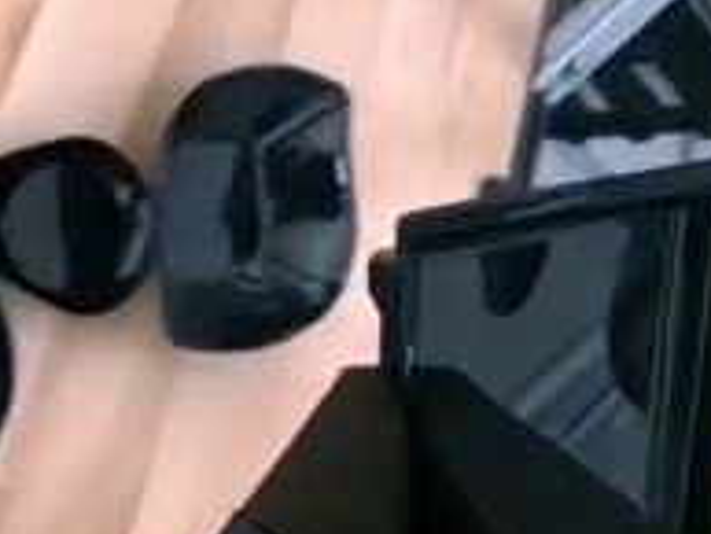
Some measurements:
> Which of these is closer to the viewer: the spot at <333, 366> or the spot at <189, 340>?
Closer: the spot at <189, 340>
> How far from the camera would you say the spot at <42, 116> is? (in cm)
It's 33.0 centimeters away.
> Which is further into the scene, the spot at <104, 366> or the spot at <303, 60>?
That would be the spot at <303, 60>.
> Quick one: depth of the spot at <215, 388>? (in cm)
Depth: 38.3 centimeters.
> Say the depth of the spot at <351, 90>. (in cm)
43.9 centimeters.
